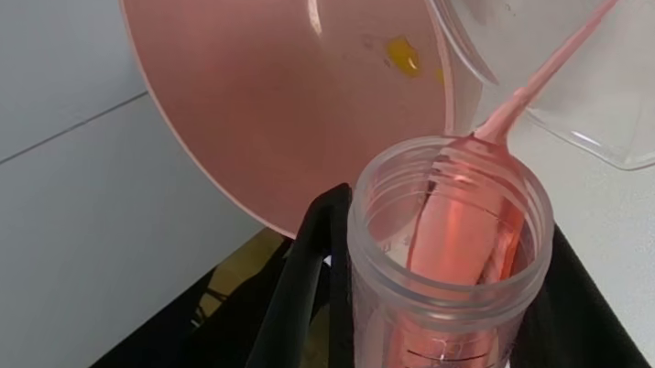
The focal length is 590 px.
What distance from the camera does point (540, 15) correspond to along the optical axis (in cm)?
22.0

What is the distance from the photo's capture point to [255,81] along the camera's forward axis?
0.920ft

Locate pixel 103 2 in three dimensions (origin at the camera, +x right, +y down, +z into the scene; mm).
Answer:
(-123, -100, 343)

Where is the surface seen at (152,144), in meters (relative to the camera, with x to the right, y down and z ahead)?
(-0.139, -0.031, 0.490)

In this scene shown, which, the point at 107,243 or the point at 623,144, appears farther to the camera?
the point at 107,243

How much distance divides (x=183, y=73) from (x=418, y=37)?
10.3 centimetres

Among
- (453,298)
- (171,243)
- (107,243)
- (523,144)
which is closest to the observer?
(453,298)

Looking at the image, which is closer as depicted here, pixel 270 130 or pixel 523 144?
pixel 523 144

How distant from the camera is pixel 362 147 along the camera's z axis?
271 mm

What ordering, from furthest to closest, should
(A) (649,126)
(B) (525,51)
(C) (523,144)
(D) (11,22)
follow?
(D) (11,22) > (C) (523,144) > (B) (525,51) > (A) (649,126)

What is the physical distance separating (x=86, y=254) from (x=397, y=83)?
36.9 cm

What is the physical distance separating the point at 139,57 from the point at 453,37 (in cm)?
17.0

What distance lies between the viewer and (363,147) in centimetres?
27.1

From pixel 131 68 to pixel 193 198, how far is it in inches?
9.16

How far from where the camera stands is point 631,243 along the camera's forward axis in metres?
0.24

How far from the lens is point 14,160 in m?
0.38

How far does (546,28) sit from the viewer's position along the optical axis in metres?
0.22

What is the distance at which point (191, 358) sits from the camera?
4.324ft

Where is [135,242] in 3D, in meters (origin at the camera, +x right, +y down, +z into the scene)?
(-0.184, 0.057, 0.583)

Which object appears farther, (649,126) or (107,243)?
(107,243)

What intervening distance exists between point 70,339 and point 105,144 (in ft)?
0.90

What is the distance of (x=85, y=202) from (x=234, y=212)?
0.28 meters

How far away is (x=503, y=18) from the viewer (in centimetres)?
23.1
